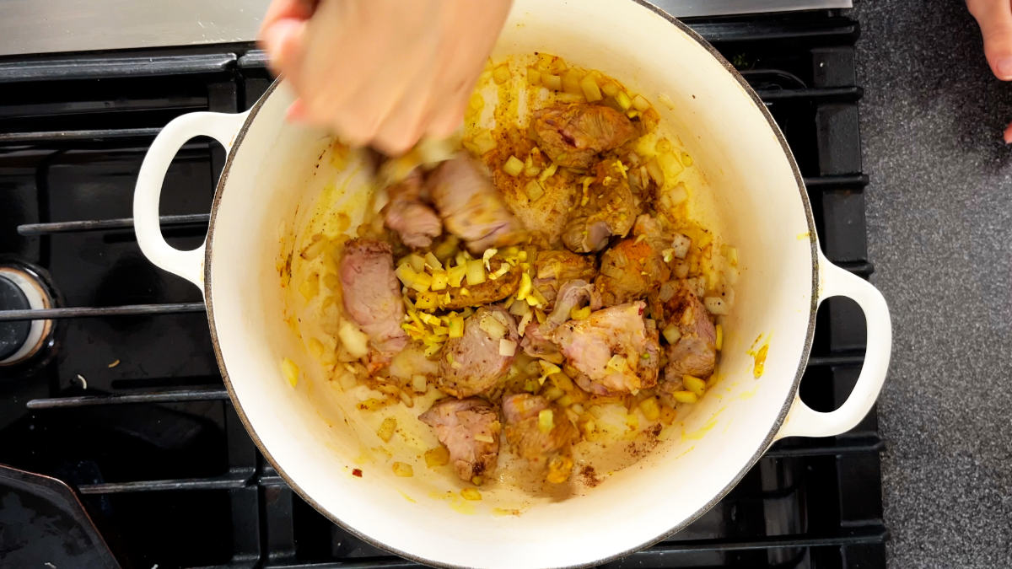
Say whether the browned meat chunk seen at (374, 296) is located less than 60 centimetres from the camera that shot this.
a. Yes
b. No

a

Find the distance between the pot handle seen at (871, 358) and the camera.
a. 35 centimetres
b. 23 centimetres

a

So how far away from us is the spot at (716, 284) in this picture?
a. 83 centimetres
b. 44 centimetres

b

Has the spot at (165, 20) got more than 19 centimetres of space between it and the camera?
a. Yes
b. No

a

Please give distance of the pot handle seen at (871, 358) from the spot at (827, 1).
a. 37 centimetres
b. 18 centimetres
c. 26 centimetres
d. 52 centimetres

b

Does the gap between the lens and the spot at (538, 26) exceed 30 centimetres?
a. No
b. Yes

b

